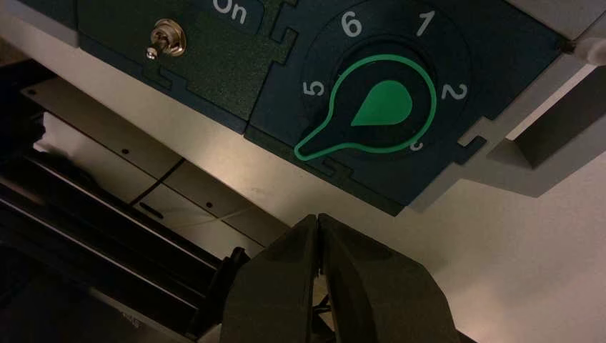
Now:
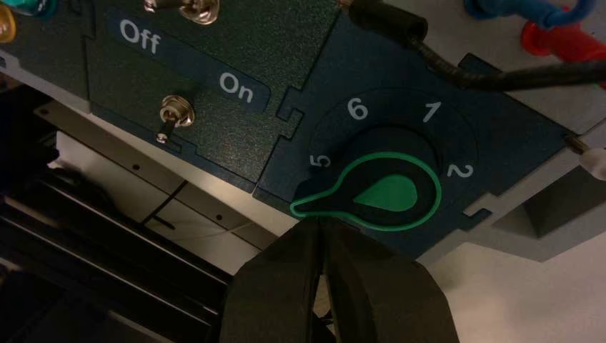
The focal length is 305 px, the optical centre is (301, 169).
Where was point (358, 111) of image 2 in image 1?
[352, 26]
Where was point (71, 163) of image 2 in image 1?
[57, 147]
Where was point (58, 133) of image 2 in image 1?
[46, 114]
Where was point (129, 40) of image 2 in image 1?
out of view
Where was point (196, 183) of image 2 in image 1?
[188, 155]
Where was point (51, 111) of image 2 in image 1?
[39, 91]
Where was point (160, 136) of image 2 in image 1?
[150, 50]
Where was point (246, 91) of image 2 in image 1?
[240, 9]
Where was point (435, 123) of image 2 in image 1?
[429, 37]
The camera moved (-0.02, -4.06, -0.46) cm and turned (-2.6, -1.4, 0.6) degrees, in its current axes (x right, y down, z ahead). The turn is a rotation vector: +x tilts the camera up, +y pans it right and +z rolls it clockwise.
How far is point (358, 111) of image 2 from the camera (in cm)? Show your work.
Same point in image 1: (352, 26)
Lens distortion: small
With the camera's turn undone = (352, 26) rotated by (2.6, 1.4, -0.6) degrees = (359, 7)
Disparity in y = 7 − 111 = -104 px
Pixels from centre = 7 − 169 = -162 px
Depth = (focal length × move down − pixels from centre × move ahead) / disparity = (305 × (-4.06) − (-162) × (-0.46)) / (-104) = (-1238.3 − 74.52) / (-104) = -1312.82 / (-104) = 12.6 cm
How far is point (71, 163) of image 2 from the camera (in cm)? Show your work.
Same point in image 1: (57, 147)
Lens distortion: small
With the camera's turn undone = (57, 147) rotated by (2.6, 1.4, -0.6) degrees = (68, 136)
Disparity in y = 136 − 163 = -27 px
Pixels from centre = 136 − 169 = -33 px
Depth = (focal length × move down − pixels from centre × move ahead) / disparity = (305 × (-4.06) − (-33) × (-0.46)) / (-27) = (-1238.3 − 15.18) / (-27) = -1253.48 / (-27) = 46.4 cm
